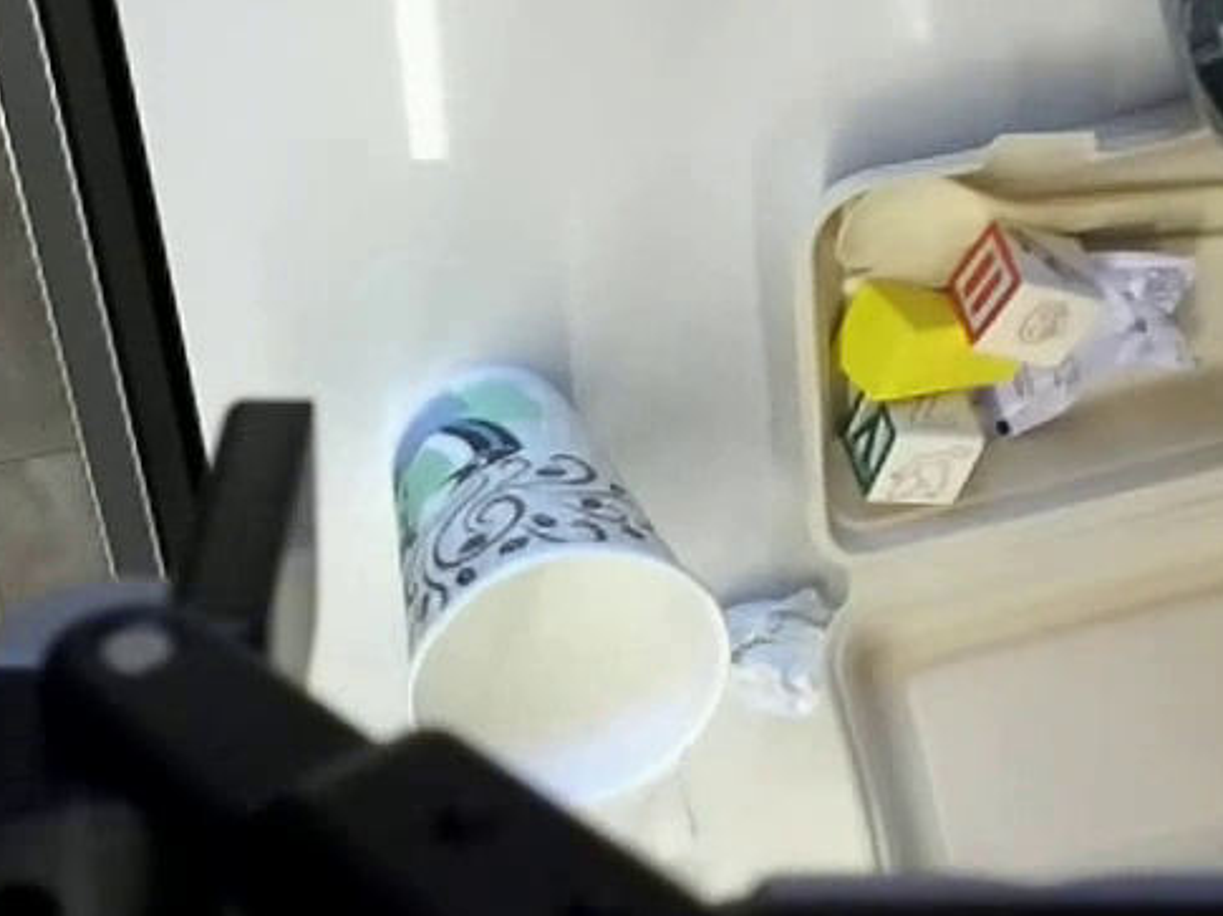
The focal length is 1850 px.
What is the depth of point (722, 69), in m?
0.534
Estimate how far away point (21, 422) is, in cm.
157.2
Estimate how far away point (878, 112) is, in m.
0.550
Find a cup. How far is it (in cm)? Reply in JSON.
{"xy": [566, 637], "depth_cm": 49.8}
